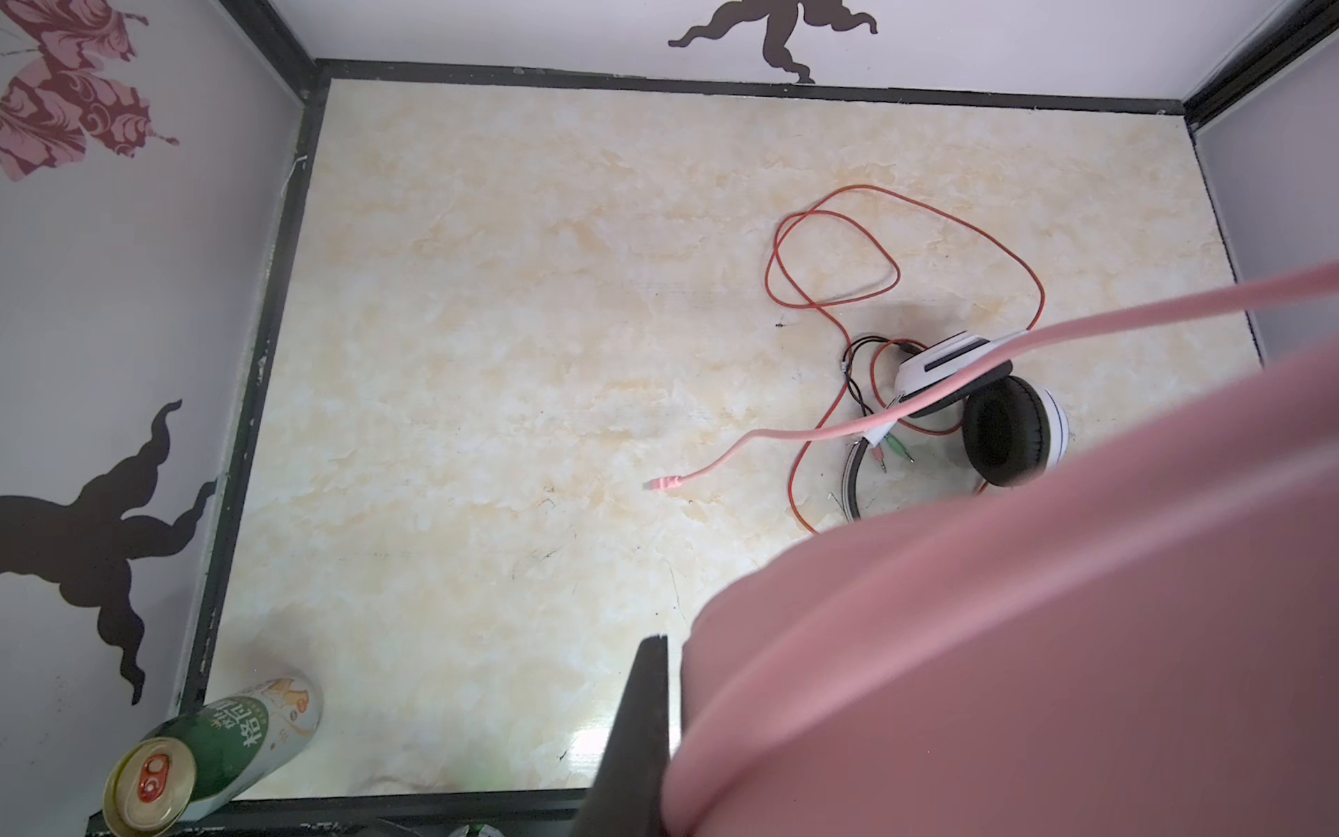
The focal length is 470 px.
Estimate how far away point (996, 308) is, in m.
0.542
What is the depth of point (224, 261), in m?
0.500
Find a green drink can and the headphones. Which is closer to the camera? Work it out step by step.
Green drink can: pixel (225, 745), depth ≈ 32.2 cm
Headphones: pixel (1015, 423), depth ≈ 41.9 cm
Comparison: 32.2 < 41.9
Closer: green drink can
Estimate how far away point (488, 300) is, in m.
0.510
